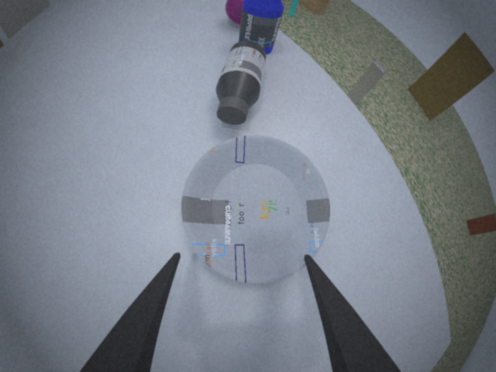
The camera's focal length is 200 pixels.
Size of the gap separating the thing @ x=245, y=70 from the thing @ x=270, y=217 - 0.015m
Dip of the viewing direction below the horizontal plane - 73°
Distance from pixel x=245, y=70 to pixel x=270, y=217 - 0.146m
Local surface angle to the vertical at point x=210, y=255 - 63°
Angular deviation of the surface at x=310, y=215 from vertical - 62°
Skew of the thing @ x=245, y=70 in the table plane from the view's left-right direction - 81°
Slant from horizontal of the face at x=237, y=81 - 26°
